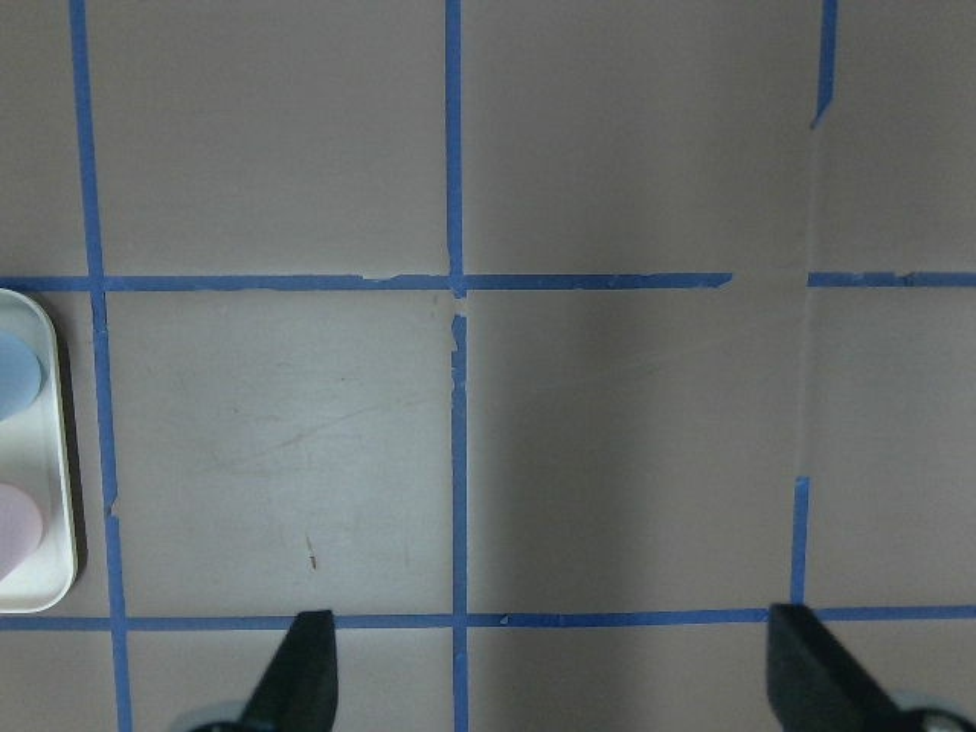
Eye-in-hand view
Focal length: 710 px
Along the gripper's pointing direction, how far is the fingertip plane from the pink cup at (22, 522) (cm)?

Looks like 29.0 centimetres.

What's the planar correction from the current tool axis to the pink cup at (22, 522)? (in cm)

The gripper should go 32.2 centimetres left and 7.6 centimetres down.

